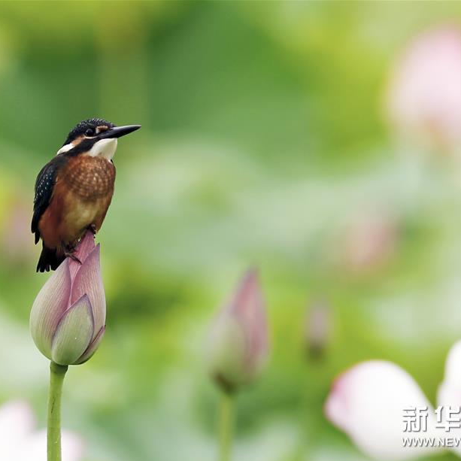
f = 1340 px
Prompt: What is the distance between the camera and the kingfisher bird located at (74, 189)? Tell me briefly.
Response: Roughly 100.3 centimeters.

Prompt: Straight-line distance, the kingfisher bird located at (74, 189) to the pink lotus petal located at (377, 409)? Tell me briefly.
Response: Somewhere around 30.2 centimeters.

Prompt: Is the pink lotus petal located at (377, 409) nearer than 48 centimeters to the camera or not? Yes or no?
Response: no

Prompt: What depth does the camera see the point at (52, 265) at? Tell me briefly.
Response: Maybe 102.7 centimeters.

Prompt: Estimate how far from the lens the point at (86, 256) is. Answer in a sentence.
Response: It's roughly 100.8 centimeters from the lens.

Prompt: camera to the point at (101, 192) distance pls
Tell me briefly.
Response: Roughly 99.7 centimeters.

